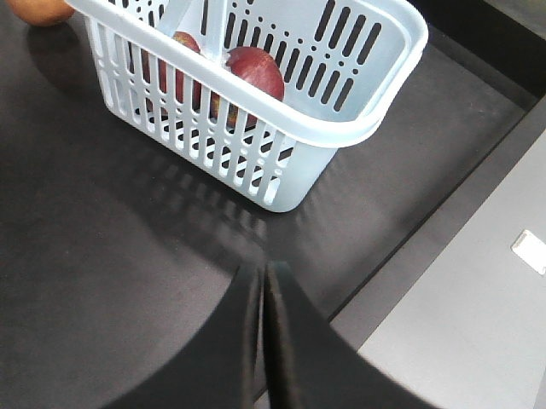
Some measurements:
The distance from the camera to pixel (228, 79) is 0.270 m.
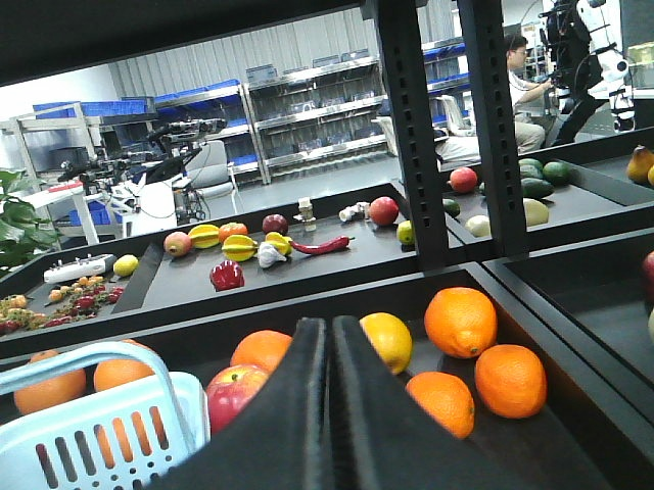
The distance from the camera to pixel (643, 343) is 0.623 m.
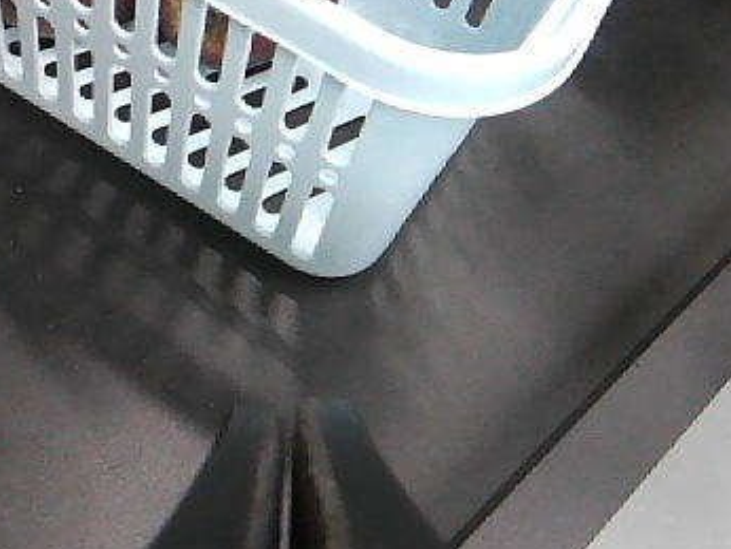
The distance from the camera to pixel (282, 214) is 0.360 m.
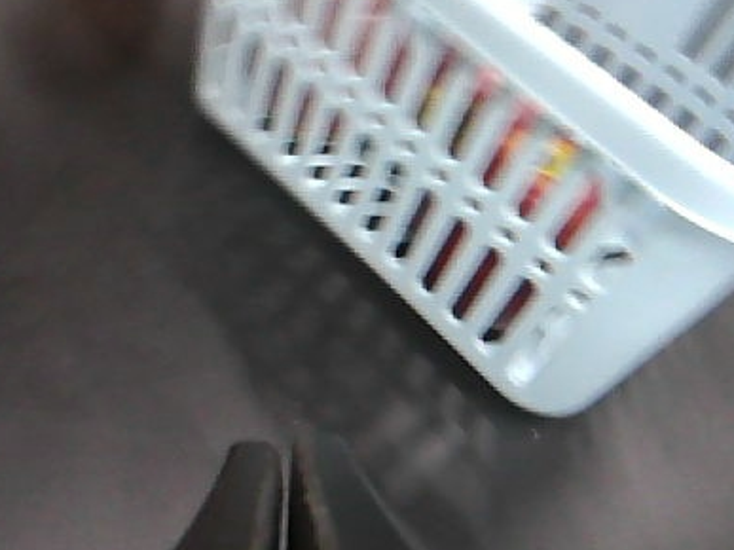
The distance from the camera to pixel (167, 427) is 0.323 m.
